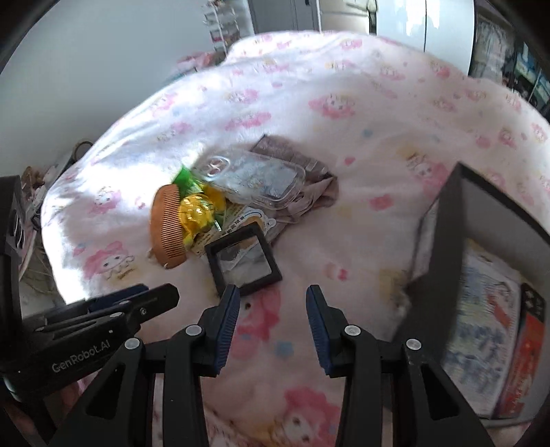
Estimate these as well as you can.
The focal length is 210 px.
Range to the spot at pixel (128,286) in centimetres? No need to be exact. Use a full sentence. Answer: The z-distance from the camera to the spot at pixel (128,286) is 21 cm.
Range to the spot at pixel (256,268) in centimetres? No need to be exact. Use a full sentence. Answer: The z-distance from the camera to the spot at pixel (256,268) is 23 cm.
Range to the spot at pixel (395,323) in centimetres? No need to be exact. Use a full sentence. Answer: The z-distance from the camera to the spot at pixel (395,323) is 17 cm.
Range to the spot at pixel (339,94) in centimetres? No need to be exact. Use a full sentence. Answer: The z-distance from the camera to the spot at pixel (339,94) is 35 cm.
